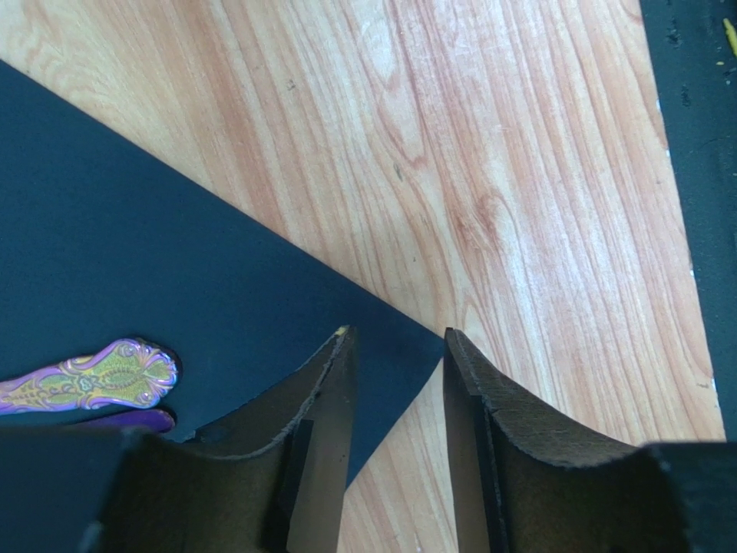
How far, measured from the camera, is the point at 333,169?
159 mm

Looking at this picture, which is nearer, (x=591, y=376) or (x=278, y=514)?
(x=278, y=514)

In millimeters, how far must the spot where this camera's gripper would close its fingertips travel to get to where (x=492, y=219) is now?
50

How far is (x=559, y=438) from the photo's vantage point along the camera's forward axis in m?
0.072

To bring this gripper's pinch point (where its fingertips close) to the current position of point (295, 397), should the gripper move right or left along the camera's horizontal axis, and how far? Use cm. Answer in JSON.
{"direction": "left", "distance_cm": 2.3}

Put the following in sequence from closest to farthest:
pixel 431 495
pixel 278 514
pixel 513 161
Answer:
pixel 278 514
pixel 513 161
pixel 431 495

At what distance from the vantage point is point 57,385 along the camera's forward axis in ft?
0.615

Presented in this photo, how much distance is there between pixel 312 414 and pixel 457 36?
11.7 cm

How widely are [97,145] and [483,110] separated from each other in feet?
0.404

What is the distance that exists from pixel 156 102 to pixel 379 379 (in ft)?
0.379

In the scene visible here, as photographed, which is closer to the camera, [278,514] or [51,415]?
[278,514]

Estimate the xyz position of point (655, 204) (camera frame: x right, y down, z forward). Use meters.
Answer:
(0.090, -0.023, 0.150)

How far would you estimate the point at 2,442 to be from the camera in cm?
3.5

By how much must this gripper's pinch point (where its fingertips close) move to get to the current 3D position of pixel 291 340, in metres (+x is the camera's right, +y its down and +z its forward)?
(-0.036, 0.002, 0.026)

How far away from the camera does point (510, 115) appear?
0.149 meters

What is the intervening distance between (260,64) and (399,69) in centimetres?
4.2

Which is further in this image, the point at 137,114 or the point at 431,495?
the point at 431,495

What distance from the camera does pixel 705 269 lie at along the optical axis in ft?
0.548

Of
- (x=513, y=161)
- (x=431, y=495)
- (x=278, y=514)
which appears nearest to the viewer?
(x=278, y=514)

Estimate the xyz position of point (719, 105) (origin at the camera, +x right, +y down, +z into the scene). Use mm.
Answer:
(114, -56, 153)

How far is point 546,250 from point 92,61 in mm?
154

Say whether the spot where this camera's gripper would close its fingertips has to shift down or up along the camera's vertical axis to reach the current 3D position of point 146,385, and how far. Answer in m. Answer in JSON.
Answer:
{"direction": "down", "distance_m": 0.019}

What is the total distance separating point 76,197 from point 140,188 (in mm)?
23

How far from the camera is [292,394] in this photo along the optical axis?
9.6cm

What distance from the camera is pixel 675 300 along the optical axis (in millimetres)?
156

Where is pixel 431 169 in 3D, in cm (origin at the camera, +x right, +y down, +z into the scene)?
(2.0, -3.4, 15.6)

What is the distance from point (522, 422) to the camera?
8.1cm
